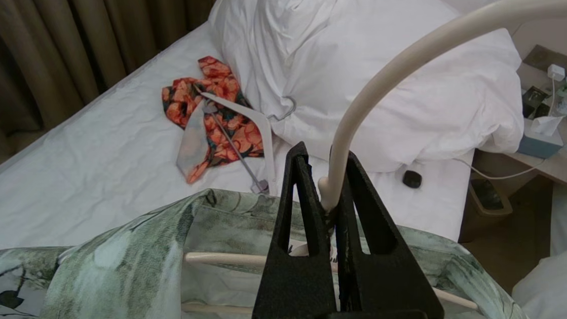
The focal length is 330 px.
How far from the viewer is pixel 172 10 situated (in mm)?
1923

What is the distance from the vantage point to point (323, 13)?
3.023 ft

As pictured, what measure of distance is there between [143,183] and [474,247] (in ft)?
4.794

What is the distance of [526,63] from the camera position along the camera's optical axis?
1.395 m

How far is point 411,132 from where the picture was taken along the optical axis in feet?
3.016

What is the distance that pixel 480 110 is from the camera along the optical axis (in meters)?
0.943

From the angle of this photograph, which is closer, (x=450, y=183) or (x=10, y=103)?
(x=450, y=183)

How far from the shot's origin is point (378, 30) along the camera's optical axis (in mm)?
898

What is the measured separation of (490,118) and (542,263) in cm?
54.1

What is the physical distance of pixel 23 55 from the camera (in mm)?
1415

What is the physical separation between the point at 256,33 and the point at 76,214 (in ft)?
2.363

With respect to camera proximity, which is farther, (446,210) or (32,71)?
(32,71)

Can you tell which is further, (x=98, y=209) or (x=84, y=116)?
(x=84, y=116)

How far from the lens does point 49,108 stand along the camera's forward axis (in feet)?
5.178

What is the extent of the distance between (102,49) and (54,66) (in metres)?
0.225

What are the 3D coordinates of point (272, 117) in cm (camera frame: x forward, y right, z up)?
(100.9, -3.2, 12.6)

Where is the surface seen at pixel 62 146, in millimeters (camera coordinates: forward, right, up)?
(950, -625, 37)

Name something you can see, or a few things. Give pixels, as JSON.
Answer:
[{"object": "flat white hanger", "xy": [267, 133]}]
